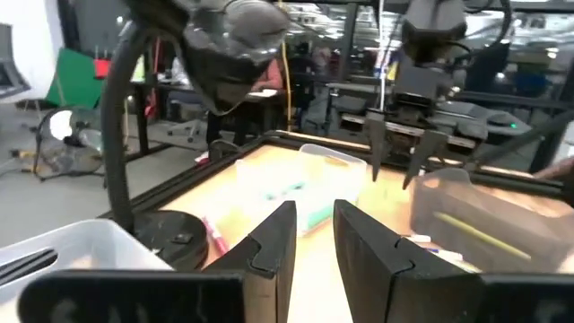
**how far away is the spot at column 178, row 30 from the camera in this shot
Measure in cm. Return JSON.**
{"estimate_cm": 26.8}

**which of the spot at column 11, row 217 and the spot at column 380, row 194 does the camera see from farther away
Return JSON.**
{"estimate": "spot at column 11, row 217"}

**How much further away from here is the spot at column 174, row 123 than the spot at column 323, row 205? Measure in cm. Return JSON.**
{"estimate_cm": 342.8}

**Between the spot at column 174, row 123 and the spot at column 230, row 88, what's the distance? Measure in cm. Return JSON.**
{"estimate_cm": 393.2}

**Would you say the spot at column 230, row 88 sits under 20cm away from the camera? Return JSON.**
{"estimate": false}

**Camera distance of the spot at column 190, row 266? Measure in cm. Return JSON.**
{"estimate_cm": 32.4}

